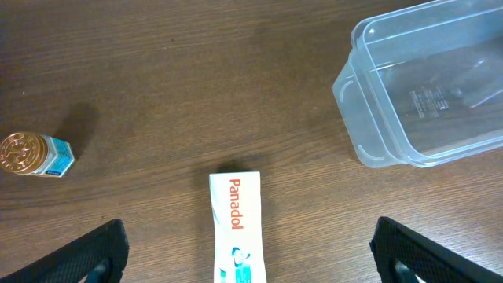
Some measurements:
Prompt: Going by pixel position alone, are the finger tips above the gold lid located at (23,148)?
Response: no

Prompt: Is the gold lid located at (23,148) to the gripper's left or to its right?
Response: left

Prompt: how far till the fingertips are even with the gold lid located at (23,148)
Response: 13.4 centimeters

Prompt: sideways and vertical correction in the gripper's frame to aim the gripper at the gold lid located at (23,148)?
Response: left: 20.9 centimeters, then down: 3.5 centimeters

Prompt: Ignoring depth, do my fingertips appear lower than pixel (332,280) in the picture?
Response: no

